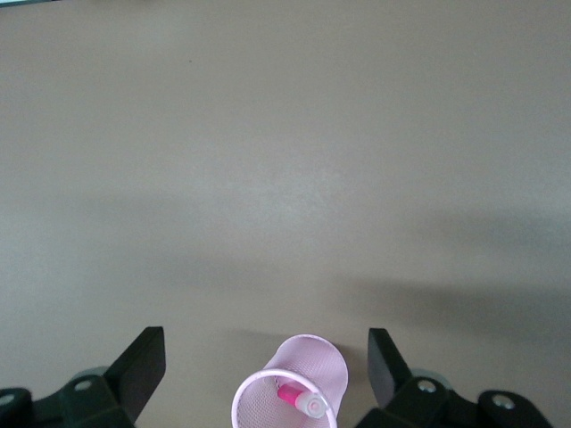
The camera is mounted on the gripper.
Prompt: The pink marker is how far from the camera (cm)? Return JSON.
Response: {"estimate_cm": 29.6}

Prompt: For pointing straight at the pink marker, is the needed shift up or down in the camera frame? Return JSON.
Response: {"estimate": "down"}

Prompt: From the jaws, how far left or right is the pink marker (cm)? Return JSON. Use signs: + is right.
Response: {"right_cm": 2.9}

